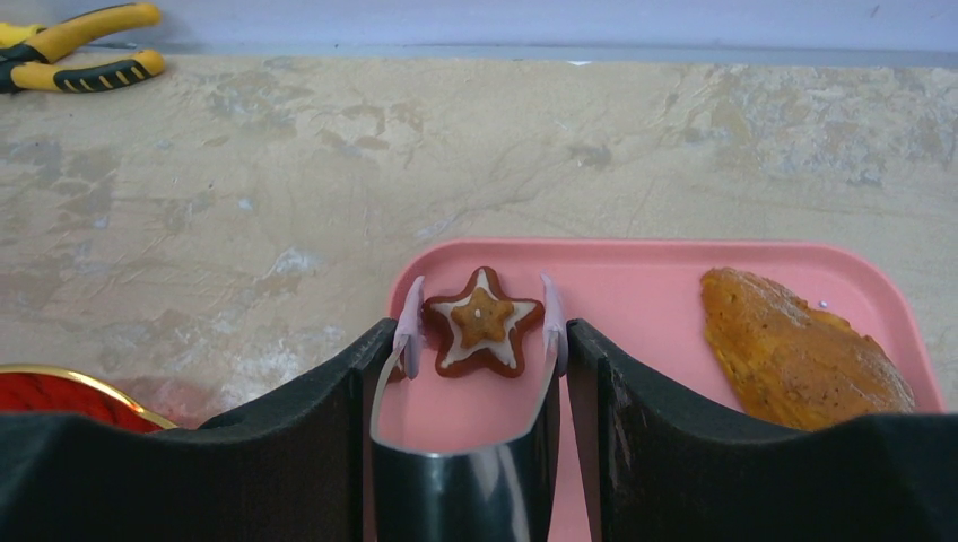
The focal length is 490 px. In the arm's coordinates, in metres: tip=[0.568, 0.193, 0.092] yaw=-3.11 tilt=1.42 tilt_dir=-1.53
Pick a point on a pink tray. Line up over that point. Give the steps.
Pink tray: at (627, 281)
Spot straight below the gripper: (492, 379)
Gap right in the image ≈ 0.062 m
Gap up in the image ≈ 0.049 m
Image right, in the arm's axes = (cos(yaw), sin(yaw)) = (cos(-3.11), sin(-3.11)) = (-1.000, -0.032)
Image up, in the arm's axes = (-sin(yaw), cos(yaw)) = (0.032, -1.000)
Move = gap right × image right + gap up × image up = 0.062 × (-1.000, -0.032) + 0.049 × (0.032, -1.000) = (-0.060, -0.051) m
Goal = tip + move = (0.568, 0.193) + (-0.060, -0.051) = (0.508, 0.142) m
Distance to move = √((-0.060)² + (-0.051)²) = 0.079 m
Already lined up (within 0.02 m)? 0.079 ≥ 0.02, so no
